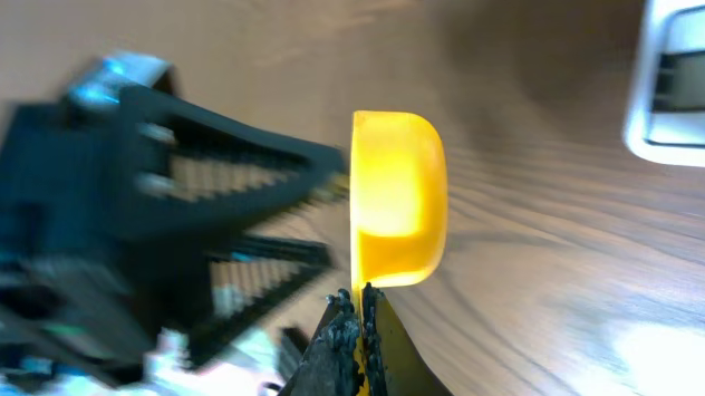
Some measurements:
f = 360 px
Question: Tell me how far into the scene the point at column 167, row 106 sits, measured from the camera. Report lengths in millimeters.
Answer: Measured from the camera, the point at column 167, row 106 is 114 millimeters away.

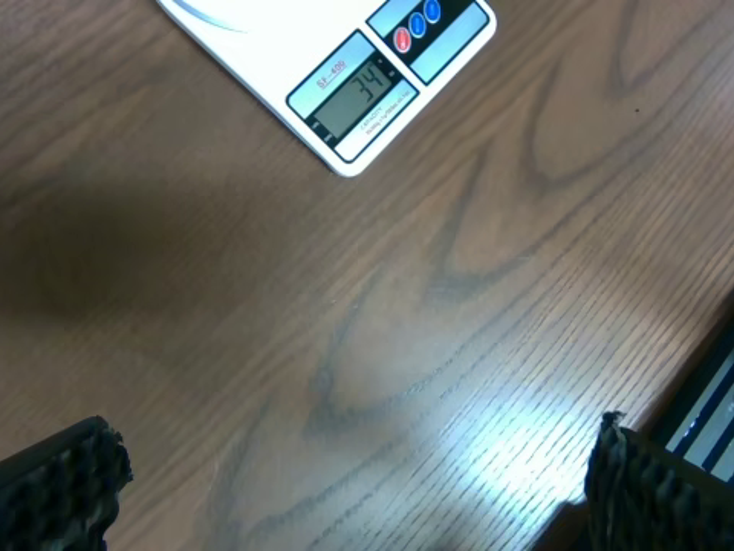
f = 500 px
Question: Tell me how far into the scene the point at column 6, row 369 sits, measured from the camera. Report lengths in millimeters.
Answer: Measured from the camera, the point at column 6, row 369 is 278 millimeters away.

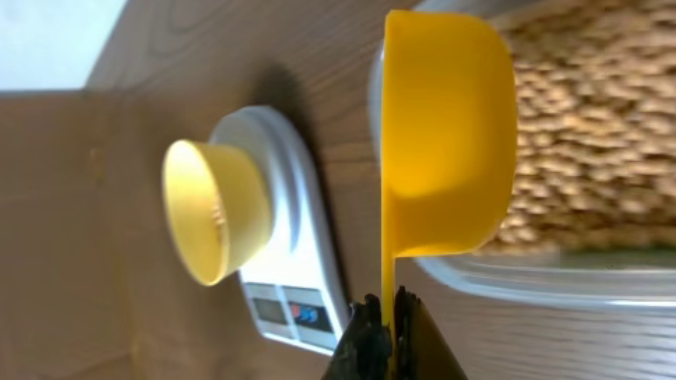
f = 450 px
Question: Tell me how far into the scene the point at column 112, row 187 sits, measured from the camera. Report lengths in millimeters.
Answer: Measured from the camera, the point at column 112, row 187 is 989 millimeters away.

